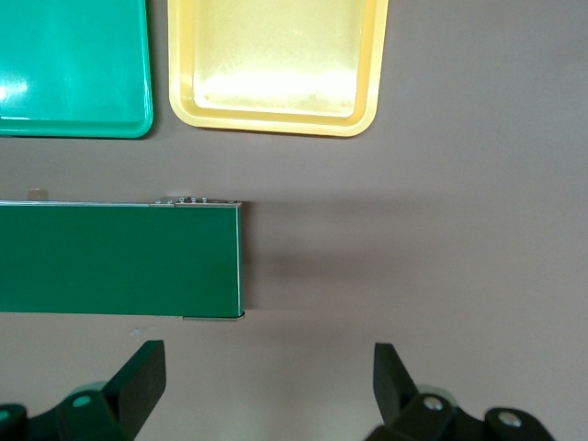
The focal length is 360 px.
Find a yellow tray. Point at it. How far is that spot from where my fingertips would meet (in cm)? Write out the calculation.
Where the fingertips would meet: at (272, 351), depth ≈ 16.4 cm
Yellow tray: at (276, 64), depth ≈ 46.6 cm
Forward = object depth − fingertip depth = 46.6 − 16.4 = 30.2 cm
Right of the fingertips ≈ -1.6 cm
Down from the fingertips ≈ -26.7 cm
Distance = √(forward² + right² + down²) = √(30.2² + (-1.6)² + (-26.7)²) = 40.3 cm
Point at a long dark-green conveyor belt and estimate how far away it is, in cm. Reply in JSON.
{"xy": [119, 257], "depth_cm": 46.0}
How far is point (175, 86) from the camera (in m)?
0.451
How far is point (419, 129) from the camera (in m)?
0.480
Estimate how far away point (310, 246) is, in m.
0.523
